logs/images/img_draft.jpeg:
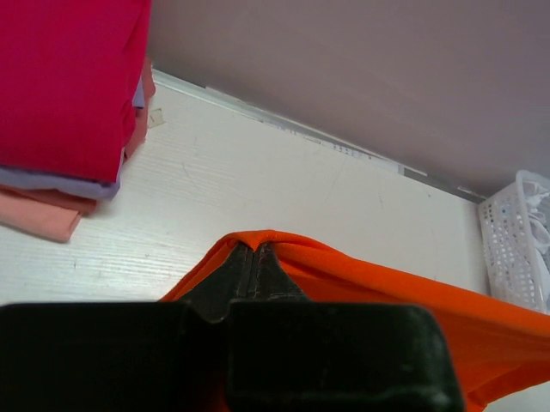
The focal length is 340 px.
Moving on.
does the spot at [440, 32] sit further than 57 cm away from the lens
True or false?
false
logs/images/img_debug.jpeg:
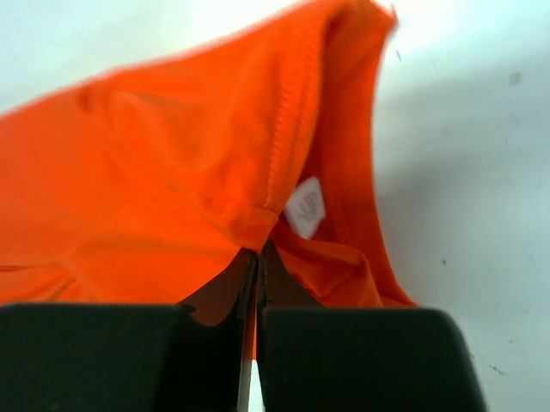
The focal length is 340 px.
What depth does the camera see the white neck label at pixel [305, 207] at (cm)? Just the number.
18.3
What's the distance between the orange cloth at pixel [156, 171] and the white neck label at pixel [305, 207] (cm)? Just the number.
9.3
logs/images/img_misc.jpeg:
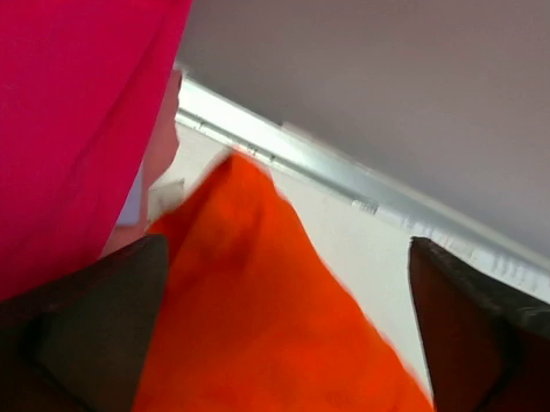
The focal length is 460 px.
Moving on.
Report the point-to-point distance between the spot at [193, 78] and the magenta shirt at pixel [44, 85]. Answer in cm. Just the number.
17.4
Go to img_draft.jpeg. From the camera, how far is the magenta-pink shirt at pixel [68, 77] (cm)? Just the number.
26.8
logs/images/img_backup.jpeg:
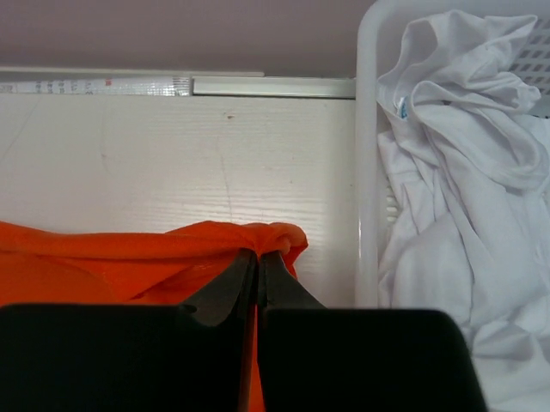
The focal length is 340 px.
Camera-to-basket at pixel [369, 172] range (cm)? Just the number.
22.4
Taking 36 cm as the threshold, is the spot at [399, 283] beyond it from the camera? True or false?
false
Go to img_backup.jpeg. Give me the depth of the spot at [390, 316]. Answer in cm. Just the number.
3.3
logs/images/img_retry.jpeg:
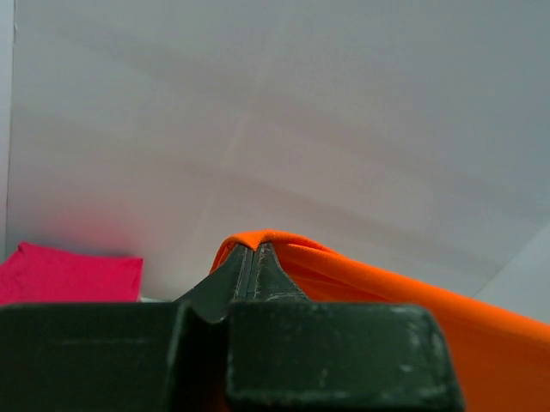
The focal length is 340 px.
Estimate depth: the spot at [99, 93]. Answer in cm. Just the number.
57.9
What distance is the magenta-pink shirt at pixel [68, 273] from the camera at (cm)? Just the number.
65.5
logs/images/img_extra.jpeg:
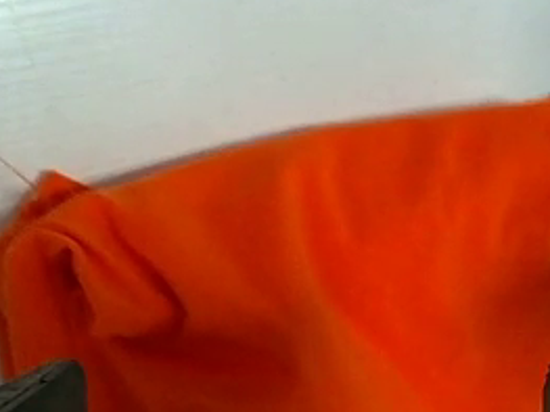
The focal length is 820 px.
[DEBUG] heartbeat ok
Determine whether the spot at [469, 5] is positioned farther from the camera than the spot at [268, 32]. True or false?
true
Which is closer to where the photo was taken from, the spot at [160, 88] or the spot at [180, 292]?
spot at [180, 292]
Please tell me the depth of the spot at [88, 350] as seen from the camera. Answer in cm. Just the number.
21.3
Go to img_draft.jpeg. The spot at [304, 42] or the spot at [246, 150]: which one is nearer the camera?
spot at [304, 42]
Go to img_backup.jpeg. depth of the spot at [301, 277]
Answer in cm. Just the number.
31.6
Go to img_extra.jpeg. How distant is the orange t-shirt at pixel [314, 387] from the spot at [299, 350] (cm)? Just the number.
1.3
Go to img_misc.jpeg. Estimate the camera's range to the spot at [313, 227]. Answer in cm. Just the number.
32.0
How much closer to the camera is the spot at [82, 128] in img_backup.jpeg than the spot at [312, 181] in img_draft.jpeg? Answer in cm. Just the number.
17.1
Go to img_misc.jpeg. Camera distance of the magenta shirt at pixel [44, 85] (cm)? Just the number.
14.8
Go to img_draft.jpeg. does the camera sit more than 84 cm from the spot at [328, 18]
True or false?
false
